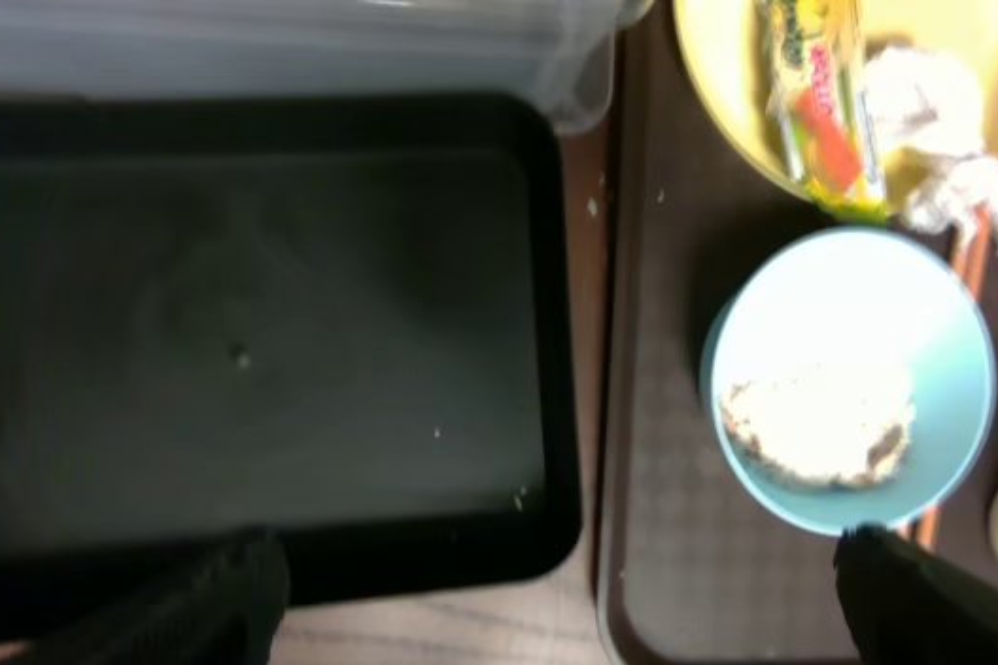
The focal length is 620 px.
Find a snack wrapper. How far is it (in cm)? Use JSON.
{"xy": [815, 40], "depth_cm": 26.6}
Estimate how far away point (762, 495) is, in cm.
24.0
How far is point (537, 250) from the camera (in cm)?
26.6
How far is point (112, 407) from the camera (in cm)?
24.8
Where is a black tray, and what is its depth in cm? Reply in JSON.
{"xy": [261, 333], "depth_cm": 25.5}
